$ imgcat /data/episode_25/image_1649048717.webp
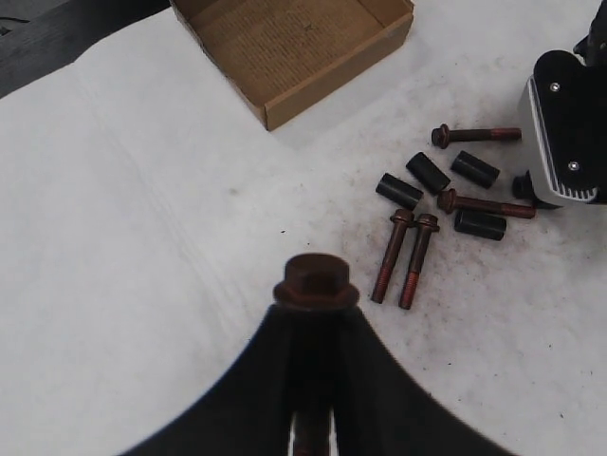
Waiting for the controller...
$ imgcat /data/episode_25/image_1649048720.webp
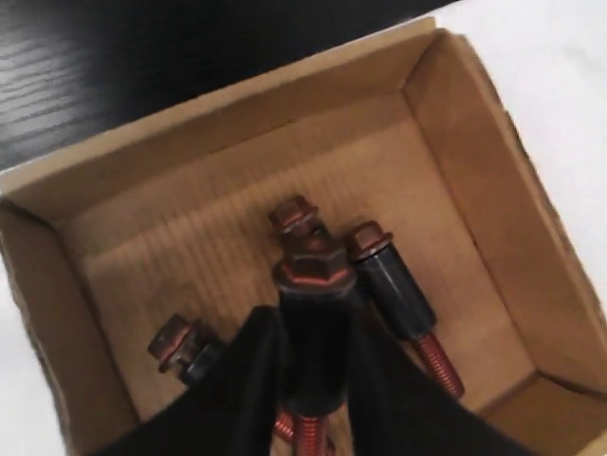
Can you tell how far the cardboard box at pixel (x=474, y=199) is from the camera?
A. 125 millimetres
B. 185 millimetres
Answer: B. 185 millimetres
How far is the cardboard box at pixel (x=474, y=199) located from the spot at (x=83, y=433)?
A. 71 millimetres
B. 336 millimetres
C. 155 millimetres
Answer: C. 155 millimetres
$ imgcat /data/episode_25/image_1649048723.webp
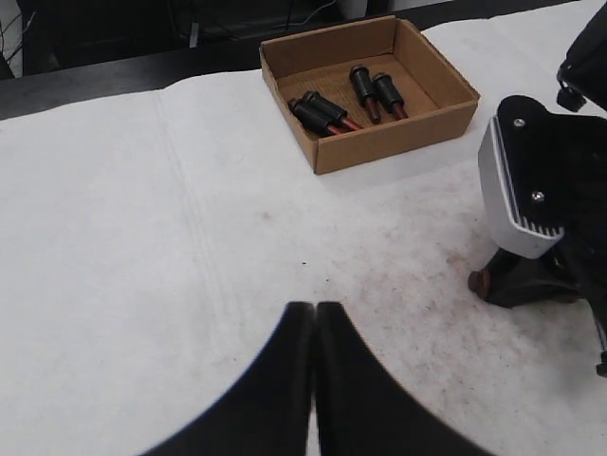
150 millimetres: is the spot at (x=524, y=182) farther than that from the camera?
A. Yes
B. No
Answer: A. Yes
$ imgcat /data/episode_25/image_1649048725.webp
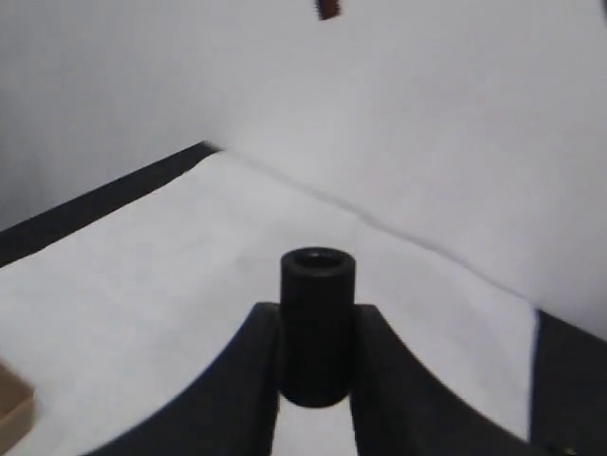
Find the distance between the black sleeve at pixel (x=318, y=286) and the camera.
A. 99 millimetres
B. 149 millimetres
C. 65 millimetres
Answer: A. 99 millimetres
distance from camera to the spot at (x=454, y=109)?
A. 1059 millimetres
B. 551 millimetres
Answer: B. 551 millimetres
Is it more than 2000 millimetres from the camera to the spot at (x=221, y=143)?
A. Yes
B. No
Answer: B. No
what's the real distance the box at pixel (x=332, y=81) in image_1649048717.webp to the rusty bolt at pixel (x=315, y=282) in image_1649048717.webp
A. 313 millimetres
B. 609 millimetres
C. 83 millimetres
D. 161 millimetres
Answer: A. 313 millimetres
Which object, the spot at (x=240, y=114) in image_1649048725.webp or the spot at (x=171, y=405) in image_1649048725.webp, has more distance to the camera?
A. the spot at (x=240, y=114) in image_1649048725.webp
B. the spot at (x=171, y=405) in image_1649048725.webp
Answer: A. the spot at (x=240, y=114) in image_1649048725.webp
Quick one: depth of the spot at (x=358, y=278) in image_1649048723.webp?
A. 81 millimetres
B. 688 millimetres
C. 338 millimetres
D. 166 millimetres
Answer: C. 338 millimetres
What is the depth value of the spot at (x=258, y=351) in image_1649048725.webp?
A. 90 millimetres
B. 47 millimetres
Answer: A. 90 millimetres
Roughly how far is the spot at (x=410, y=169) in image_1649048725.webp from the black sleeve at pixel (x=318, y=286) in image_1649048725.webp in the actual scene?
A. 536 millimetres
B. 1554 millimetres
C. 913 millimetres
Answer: A. 536 millimetres
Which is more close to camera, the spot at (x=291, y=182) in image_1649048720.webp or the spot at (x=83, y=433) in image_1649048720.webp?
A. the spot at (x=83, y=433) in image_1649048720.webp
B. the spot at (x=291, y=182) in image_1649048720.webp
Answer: A. the spot at (x=83, y=433) in image_1649048720.webp
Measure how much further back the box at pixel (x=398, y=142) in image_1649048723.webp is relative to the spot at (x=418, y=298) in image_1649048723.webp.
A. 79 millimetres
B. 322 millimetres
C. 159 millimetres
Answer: A. 79 millimetres
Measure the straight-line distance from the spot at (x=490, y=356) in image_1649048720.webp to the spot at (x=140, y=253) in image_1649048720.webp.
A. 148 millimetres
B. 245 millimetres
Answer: A. 148 millimetres
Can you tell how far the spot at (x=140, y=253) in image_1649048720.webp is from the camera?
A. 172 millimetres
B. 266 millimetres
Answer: A. 172 millimetres
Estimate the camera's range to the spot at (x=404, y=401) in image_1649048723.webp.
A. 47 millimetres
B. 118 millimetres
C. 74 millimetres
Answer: C. 74 millimetres
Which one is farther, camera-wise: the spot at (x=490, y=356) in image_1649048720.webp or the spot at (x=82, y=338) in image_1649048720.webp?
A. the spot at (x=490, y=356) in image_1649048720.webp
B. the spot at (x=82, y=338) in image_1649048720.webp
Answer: A. the spot at (x=490, y=356) in image_1649048720.webp
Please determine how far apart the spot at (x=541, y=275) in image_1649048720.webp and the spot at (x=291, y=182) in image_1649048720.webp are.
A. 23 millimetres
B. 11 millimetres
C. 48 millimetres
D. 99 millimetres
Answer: D. 99 millimetres
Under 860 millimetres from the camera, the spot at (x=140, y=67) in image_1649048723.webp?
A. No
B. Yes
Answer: B. Yes
